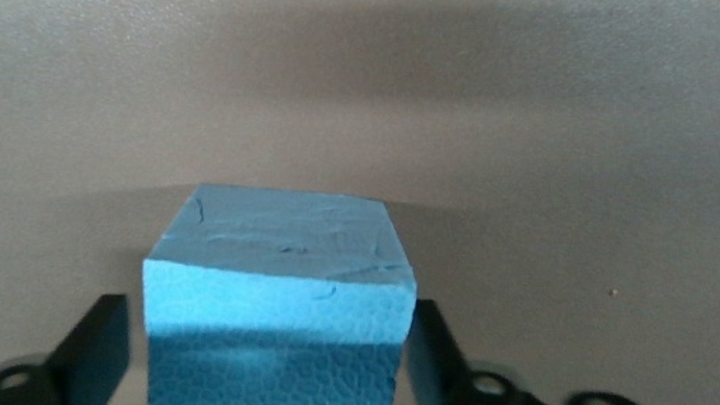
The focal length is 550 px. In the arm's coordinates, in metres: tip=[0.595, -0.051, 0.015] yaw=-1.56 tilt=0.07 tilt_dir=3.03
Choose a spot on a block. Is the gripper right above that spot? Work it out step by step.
Block: at (269, 338)
Spot straight below the gripper: (268, 337)
Gap right in the image ≈ 0.004 m
Gap up in the image ≈ 0.026 m
Image right, in the arm's axes = (cos(yaw), sin(yaw)) = (cos(-1.56), sin(-1.56)) = (0.011, -1.000)
Image up, in the arm's axes = (-sin(yaw), cos(yaw)) = (1.000, 0.011)
Move = gap right × image right + gap up × image up = 0.004 × (0.011, -1.000) + 0.026 × (1.000, 0.011) = (0.026, -0.004) m
Goal = tip + move = (0.595, -0.051) + (0.026, -0.004) = (0.621, -0.055) m
Distance to move = √(0.026² + (-0.004)²) = 0.026 m
Lined up (within 0.02 m)? 0.026 ≥ 0.02, so no
